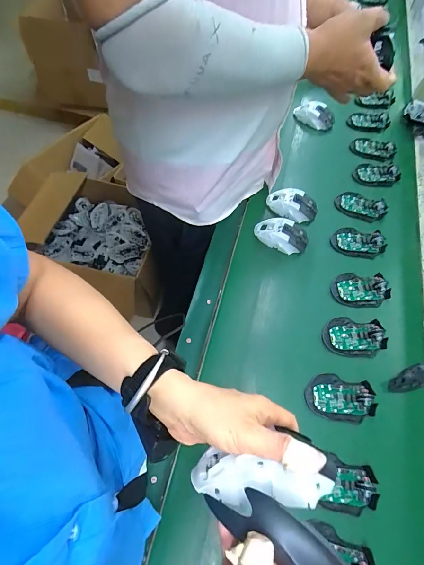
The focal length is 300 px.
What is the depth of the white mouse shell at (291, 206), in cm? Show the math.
Edges: (268, 195), (316, 213)
Actual size ≈ 12.0 cm
Apparent size = √((316 − 268)² + (213 − 195)²) = 51 px
Depth = focal length × actual size / apparent size = 300 × 12.0 / 51 = 70.6 cm
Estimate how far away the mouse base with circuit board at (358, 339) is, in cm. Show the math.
Edges: (321, 335), (388, 339)
Actual size ≈ 12.6 cm
Apparent size = √((388 − 321)² + (339 − 335)²) = 67 px
Depth = focal length × actual size / apparent size = 300 × 12.6 / 67 = 56.4 cm
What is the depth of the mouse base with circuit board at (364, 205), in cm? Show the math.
Edges: (334, 201), (387, 213)
Actual size ≈ 12.9 cm
Apparent size = √((387 − 334)² + (213 − 201)²) = 54 px
Depth = focal length × actual size / apparent size = 300 × 12.9 / 54 = 71.7 cm
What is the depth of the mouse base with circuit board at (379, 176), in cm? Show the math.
Edges: (351, 175), (401, 175)
Actual size ≈ 12.5 cm
Apparent size = 401 − 351 = 50 px
Depth = focal length × actual size / apparent size = 300 × 12.5 / 50 = 75.0 cm
